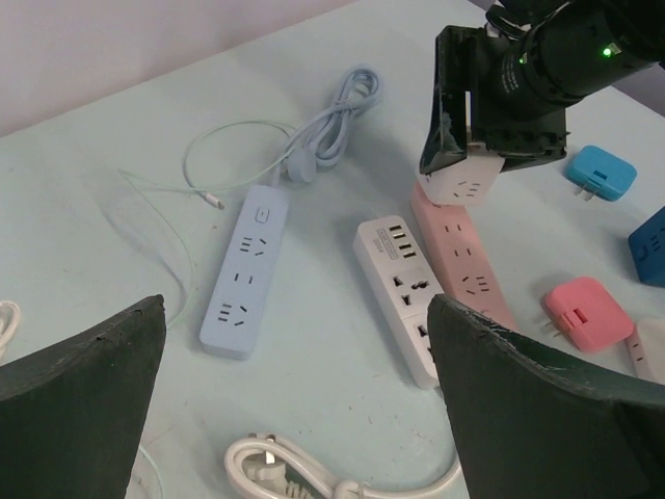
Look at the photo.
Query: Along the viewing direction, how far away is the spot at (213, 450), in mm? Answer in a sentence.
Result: From where the picture was taken, the spot at (213, 450) is about 335 mm away.
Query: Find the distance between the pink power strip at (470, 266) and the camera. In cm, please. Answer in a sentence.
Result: The pink power strip at (470, 266) sits 42.4 cm from the camera.
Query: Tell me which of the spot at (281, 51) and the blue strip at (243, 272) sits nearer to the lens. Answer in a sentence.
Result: In the comparison between the spot at (281, 51) and the blue strip at (243, 272), the closer to the camera is the blue strip at (243, 272).
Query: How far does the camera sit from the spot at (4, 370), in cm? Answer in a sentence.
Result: From where the picture was taken, the spot at (4, 370) is about 8.2 cm away.
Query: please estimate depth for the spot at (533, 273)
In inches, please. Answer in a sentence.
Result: From where the picture was taken, the spot at (533, 273) is about 18.2 in away.
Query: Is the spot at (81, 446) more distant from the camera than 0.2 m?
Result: no
